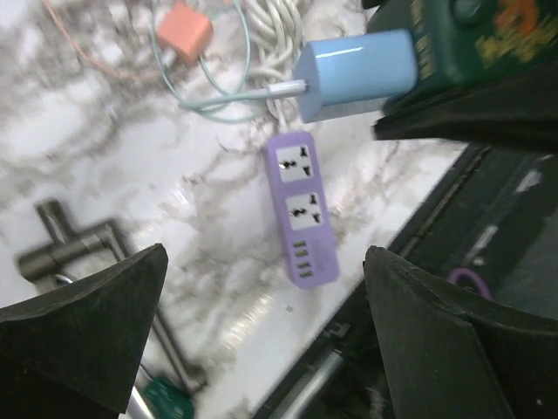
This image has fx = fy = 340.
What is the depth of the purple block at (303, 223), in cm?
34.7
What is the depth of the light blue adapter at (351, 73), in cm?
13.5
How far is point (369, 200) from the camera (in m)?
0.397
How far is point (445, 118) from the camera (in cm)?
13.1
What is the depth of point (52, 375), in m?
0.074
